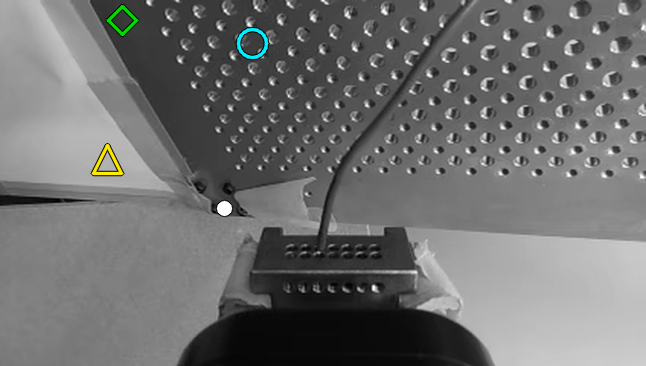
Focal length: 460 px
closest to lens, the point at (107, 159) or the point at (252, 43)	The point at (252, 43)
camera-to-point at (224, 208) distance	43 centimeters
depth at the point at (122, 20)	29 centimeters
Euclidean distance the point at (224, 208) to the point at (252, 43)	19 centimeters
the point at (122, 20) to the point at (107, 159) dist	17 centimeters
